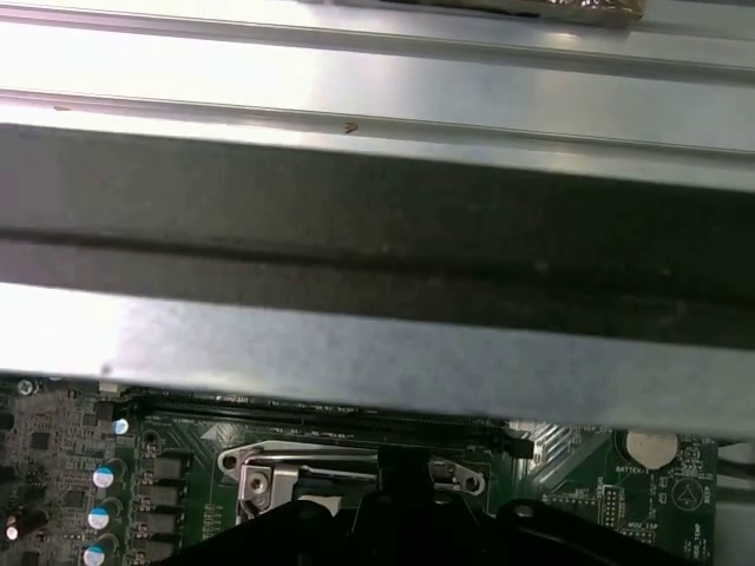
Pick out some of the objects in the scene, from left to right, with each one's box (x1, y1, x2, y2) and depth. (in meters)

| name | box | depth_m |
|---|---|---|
| green circuit board | [0, 377, 717, 566] | 0.179 |
| silver aluminum beam | [0, 0, 755, 190] | 0.214 |
| silver aluminum beam | [0, 284, 755, 437] | 0.035 |

